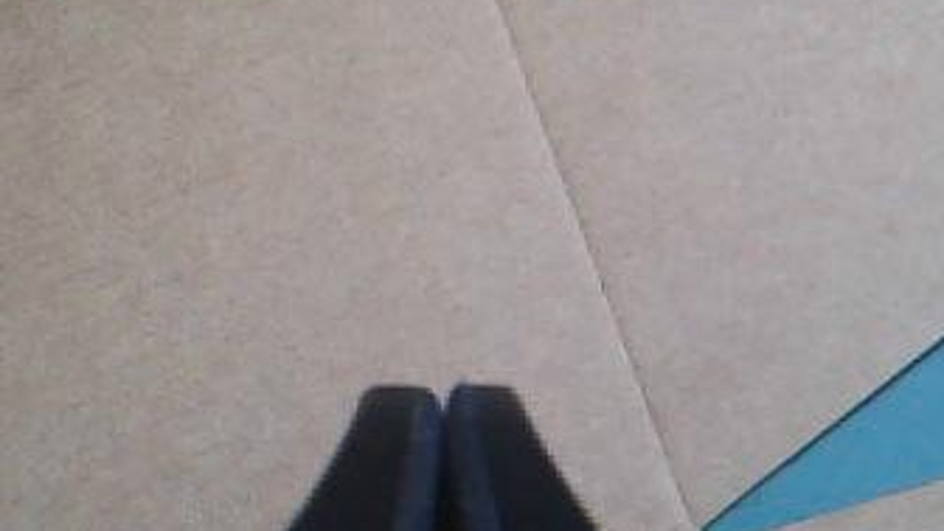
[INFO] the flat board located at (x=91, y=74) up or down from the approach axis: down
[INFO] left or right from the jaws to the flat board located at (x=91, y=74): left
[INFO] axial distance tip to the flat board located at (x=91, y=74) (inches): 7.0
